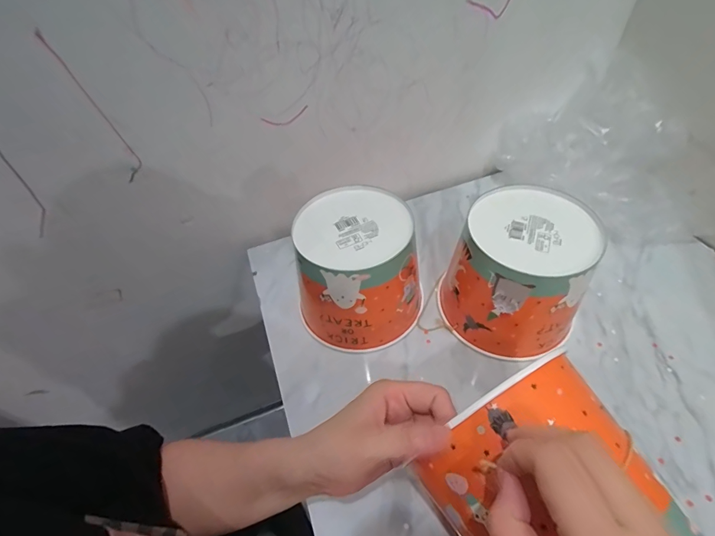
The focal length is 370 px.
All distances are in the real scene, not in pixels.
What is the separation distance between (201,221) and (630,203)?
1.975 ft

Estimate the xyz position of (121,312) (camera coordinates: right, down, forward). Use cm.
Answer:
(-38.3, 7.3, 60.7)

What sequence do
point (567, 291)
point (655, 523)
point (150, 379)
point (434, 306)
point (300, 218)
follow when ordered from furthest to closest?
point (150, 379) → point (434, 306) → point (300, 218) → point (567, 291) → point (655, 523)

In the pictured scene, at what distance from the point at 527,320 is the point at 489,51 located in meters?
0.353

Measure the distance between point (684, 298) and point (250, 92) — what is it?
1.909ft

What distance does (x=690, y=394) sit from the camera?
1.275 ft

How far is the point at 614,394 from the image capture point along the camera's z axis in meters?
0.394

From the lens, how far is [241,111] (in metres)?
0.436

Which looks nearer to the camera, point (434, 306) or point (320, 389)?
point (320, 389)

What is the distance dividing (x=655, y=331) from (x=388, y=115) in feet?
1.389

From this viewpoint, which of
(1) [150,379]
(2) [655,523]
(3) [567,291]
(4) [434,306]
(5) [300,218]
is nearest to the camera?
(2) [655,523]

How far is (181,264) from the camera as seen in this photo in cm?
58.7

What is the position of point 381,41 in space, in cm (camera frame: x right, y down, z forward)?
(2.8, -26.6, 43.9)

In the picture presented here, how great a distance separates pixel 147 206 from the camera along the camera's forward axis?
1.631ft

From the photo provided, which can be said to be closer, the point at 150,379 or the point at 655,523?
the point at 655,523

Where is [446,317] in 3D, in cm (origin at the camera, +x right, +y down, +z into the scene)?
(10.9, 6.1, 45.9)

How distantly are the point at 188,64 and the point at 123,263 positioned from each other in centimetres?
30.2

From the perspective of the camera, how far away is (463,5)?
1.447ft

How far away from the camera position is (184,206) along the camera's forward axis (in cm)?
51.1

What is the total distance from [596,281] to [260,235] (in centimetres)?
47.8

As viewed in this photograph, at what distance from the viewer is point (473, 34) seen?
469 mm

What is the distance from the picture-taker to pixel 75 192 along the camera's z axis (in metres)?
0.455

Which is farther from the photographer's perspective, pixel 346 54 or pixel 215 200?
pixel 215 200
